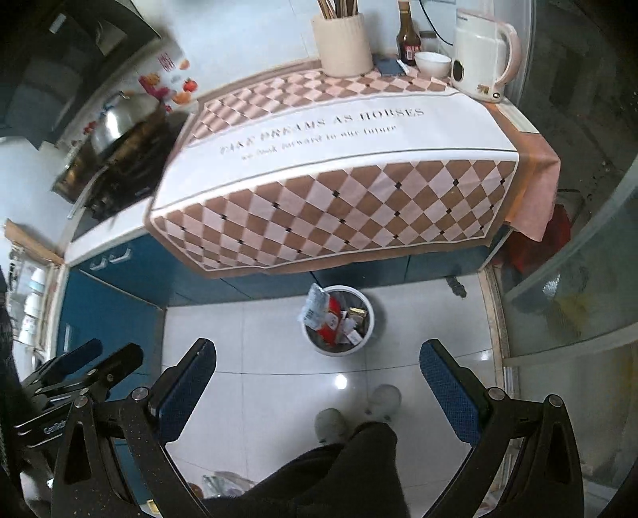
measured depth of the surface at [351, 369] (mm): 980
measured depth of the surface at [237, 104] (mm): 623
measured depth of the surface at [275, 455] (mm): 882
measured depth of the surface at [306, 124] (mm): 471
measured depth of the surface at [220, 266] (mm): 672
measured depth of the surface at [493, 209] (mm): 459
